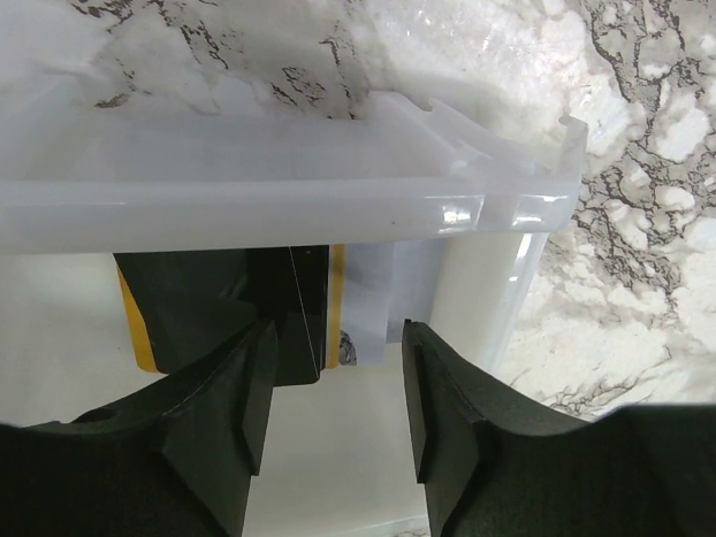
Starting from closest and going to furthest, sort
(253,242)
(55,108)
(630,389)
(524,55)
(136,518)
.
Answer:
(136,518) → (253,242) → (55,108) → (524,55) → (630,389)

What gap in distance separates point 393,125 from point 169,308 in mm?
96

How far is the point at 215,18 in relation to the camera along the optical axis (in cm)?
12.3

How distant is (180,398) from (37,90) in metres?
0.098

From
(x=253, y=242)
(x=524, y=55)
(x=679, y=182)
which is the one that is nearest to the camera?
(x=253, y=242)

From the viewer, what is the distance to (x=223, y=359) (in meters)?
0.106

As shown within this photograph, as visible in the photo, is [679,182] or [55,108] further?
[679,182]

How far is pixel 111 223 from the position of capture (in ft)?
0.246

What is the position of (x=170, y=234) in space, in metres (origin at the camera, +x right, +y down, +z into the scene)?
(-0.033, -0.006, 0.079)

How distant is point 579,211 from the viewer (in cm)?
19.0

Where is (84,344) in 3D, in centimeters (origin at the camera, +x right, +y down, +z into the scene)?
(-10.4, 2.9, 17.0)

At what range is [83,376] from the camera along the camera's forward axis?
6.98 inches

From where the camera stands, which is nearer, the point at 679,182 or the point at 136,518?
the point at 136,518

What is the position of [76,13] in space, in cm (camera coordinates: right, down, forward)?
(-7.2, -6.5, 11.5)

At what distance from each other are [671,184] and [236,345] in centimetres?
19.4

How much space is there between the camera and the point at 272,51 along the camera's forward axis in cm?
13.0

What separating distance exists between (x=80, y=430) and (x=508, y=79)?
6.02 inches

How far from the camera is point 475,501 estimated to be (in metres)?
0.067

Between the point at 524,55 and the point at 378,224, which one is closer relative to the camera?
the point at 378,224

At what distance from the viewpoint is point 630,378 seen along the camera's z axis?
276mm

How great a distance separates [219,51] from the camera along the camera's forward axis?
0.418ft

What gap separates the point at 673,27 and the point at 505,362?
16.0 centimetres

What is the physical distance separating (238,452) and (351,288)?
87mm
